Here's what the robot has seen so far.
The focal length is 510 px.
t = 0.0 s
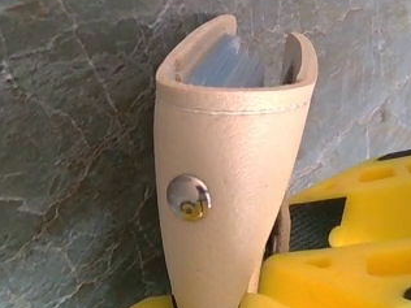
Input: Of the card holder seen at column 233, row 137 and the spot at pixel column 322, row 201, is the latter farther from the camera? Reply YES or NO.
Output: YES
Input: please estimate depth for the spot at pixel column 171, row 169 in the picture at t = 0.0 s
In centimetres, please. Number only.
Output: 7.8
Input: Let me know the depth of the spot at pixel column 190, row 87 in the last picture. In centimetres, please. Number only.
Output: 7.2
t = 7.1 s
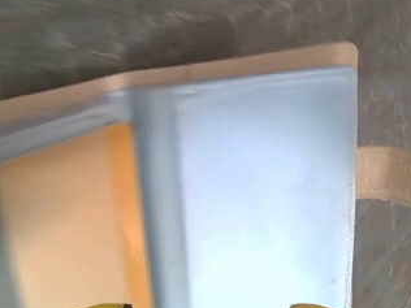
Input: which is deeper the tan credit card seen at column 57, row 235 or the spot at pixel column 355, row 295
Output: spot at pixel column 355, row 295
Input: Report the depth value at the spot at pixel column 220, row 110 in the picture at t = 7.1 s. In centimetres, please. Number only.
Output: 13.5
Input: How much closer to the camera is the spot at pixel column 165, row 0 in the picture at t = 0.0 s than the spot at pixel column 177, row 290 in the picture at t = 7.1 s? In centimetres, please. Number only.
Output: 2.8
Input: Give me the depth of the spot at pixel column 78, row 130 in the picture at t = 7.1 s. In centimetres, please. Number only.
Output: 11.7
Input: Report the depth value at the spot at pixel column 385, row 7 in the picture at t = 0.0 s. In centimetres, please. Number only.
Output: 22.3
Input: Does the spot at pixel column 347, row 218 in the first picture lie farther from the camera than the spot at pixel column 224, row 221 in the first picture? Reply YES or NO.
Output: YES
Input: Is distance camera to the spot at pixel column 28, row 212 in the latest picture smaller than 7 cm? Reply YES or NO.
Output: NO
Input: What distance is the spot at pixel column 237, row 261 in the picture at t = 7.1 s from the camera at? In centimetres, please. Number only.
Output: 15.1
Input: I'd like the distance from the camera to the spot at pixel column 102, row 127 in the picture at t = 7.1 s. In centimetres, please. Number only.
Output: 12.1
